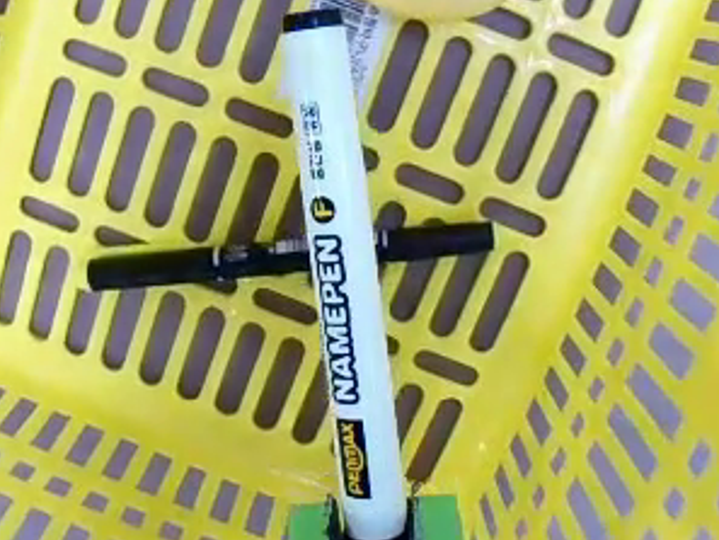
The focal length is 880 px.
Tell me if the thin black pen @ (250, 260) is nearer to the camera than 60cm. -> yep
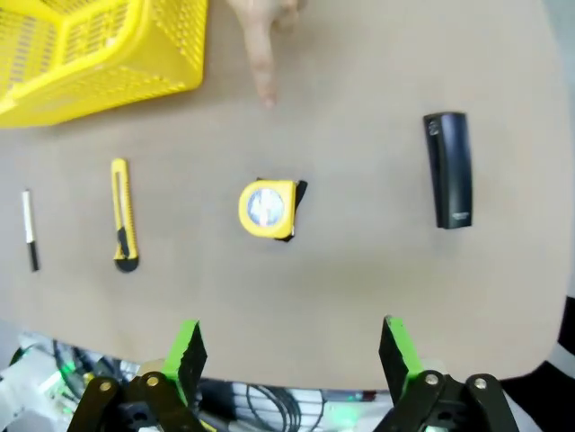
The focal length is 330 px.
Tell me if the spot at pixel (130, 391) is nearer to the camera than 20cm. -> yep
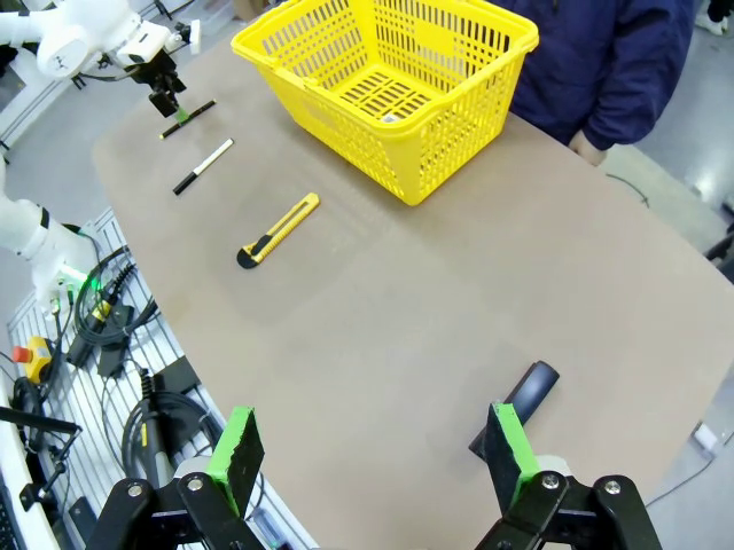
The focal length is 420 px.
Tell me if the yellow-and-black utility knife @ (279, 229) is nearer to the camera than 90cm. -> yep
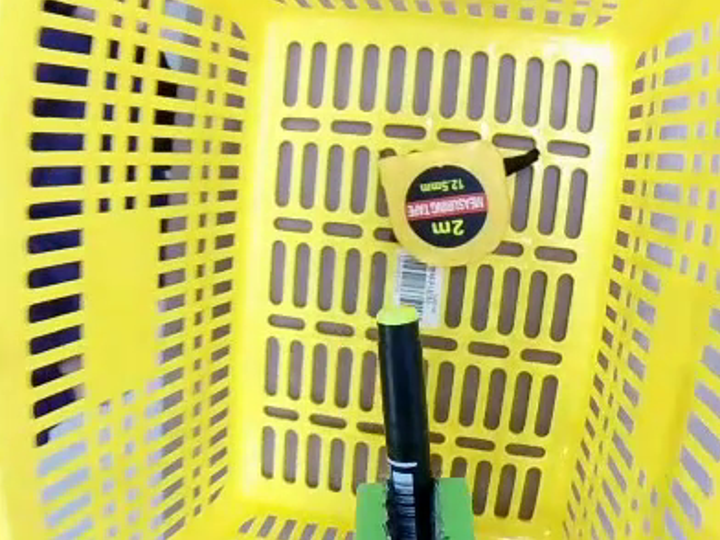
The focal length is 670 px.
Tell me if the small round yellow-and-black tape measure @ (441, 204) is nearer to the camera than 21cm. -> nope
